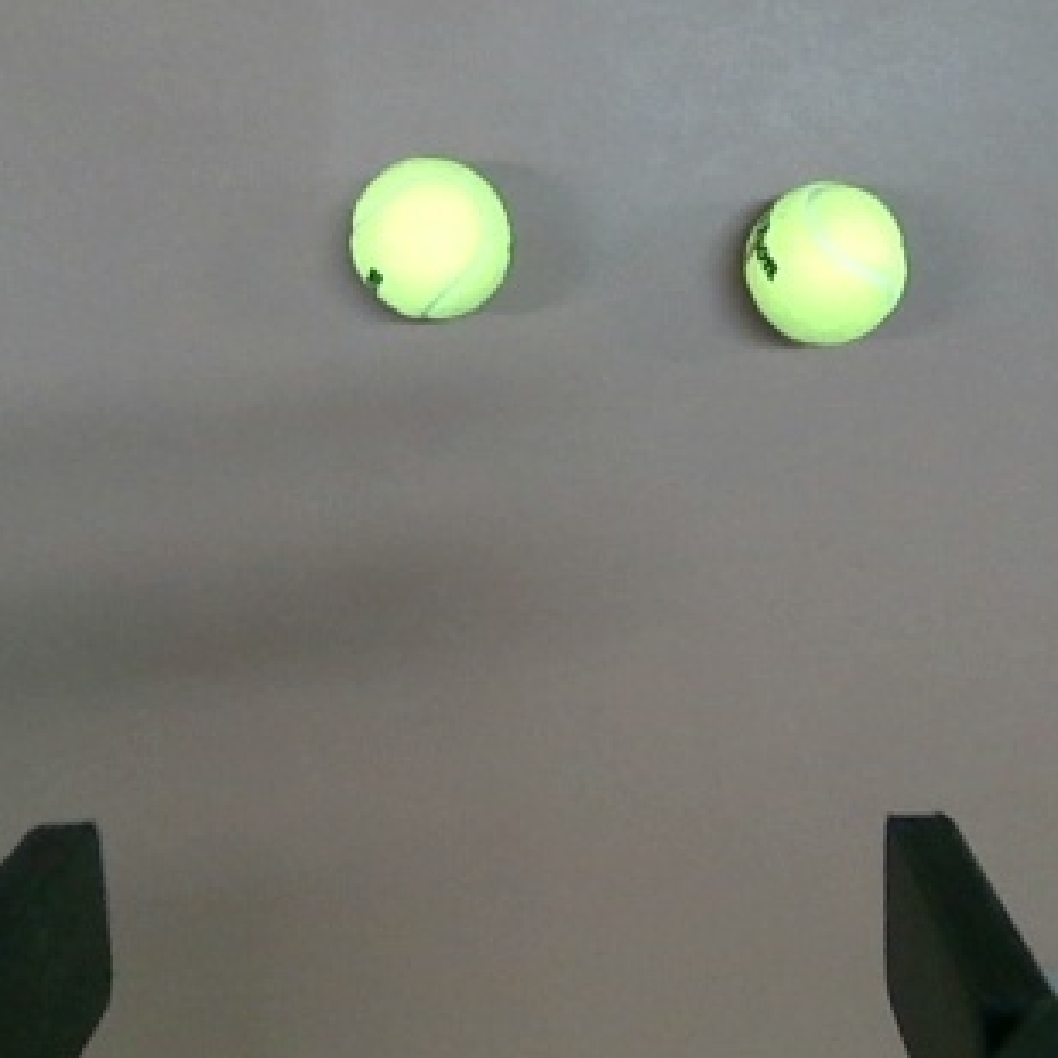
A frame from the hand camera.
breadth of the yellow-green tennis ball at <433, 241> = 2.5 in
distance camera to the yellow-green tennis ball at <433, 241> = 20.9 in
